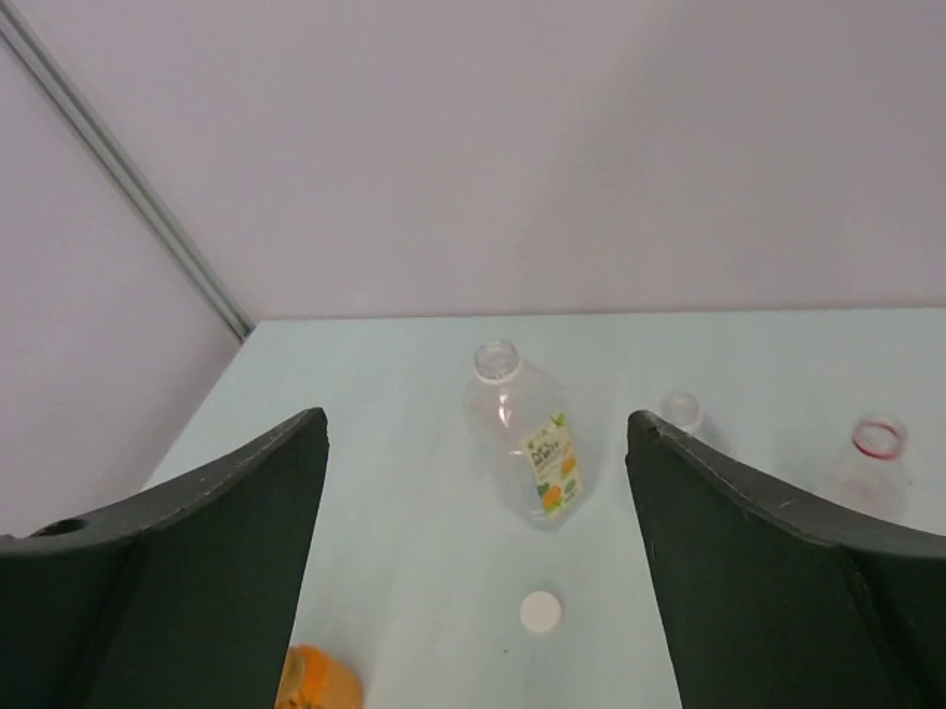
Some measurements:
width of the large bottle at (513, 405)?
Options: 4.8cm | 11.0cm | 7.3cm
7.3cm

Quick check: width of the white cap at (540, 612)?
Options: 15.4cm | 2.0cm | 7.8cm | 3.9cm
3.9cm

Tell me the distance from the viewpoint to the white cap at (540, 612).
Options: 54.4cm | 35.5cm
54.4cm

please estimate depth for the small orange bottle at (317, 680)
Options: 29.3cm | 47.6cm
47.6cm

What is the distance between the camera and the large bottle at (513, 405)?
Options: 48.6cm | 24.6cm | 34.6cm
48.6cm

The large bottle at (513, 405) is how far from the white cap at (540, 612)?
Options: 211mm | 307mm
211mm

